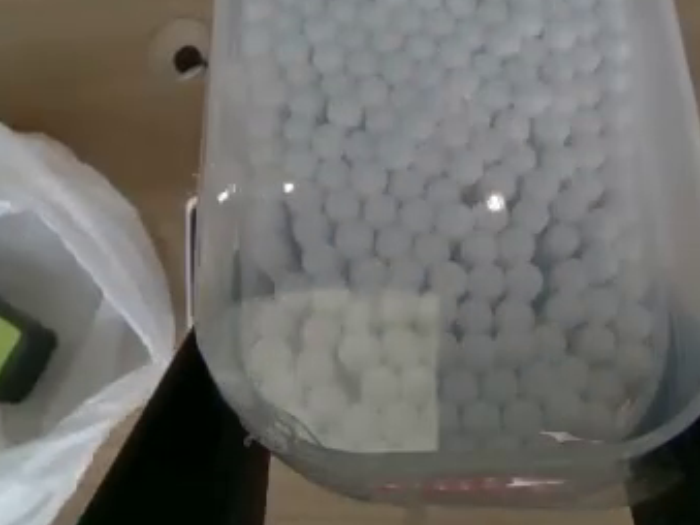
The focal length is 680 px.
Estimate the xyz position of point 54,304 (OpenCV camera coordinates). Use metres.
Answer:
(-0.240, 0.035, 0.554)

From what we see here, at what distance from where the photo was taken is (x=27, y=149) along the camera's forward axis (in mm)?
535

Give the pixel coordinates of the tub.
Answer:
(467, 230)

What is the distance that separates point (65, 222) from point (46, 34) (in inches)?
8.81

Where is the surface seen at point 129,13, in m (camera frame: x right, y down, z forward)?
(-0.200, -0.226, 0.626)

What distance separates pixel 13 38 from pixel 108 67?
0.338 ft

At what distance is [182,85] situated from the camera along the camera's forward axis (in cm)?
59.3

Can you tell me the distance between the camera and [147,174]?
57.9cm

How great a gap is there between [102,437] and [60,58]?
1.151ft

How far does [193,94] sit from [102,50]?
0.105m

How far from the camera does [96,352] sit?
543 millimetres

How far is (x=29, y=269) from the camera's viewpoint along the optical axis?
56.3 cm

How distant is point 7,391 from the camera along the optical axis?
1.741ft

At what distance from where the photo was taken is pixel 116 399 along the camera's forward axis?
46.4 cm

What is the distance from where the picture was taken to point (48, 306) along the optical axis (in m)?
0.557
